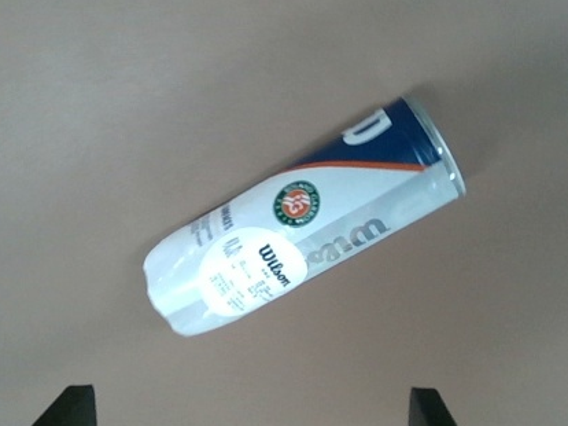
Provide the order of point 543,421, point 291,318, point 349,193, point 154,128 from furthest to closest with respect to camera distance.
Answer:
point 543,421
point 291,318
point 154,128
point 349,193

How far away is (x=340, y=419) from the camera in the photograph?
1.485 feet

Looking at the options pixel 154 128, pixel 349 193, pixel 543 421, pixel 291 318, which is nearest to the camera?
pixel 349 193

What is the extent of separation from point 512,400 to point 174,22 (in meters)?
0.401

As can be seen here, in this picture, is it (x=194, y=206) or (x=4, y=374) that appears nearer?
(x=194, y=206)

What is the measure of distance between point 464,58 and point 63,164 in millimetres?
292

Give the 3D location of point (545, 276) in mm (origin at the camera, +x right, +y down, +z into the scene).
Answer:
(203, 50, 411)

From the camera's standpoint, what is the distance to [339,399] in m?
0.446

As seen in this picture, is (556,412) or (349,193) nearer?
(349,193)

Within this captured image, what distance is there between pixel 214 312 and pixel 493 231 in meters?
0.216

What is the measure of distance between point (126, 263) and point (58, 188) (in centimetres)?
7.5

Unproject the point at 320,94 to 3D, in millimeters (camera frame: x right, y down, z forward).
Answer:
(25, -82, 370)

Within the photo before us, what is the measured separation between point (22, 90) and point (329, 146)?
218 millimetres

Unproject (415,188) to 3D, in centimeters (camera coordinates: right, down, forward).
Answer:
(7.9, -1.4, 32.0)

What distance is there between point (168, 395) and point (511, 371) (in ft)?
0.942

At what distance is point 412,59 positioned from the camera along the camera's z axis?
36.2cm

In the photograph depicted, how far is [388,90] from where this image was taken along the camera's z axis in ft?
1.211

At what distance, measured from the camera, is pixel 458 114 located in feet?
1.226

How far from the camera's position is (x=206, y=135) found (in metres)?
0.379

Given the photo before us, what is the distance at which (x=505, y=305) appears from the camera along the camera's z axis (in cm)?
41.9

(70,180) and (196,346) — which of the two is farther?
(196,346)

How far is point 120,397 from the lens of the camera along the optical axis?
0.447 metres

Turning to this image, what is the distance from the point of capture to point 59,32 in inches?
14.09
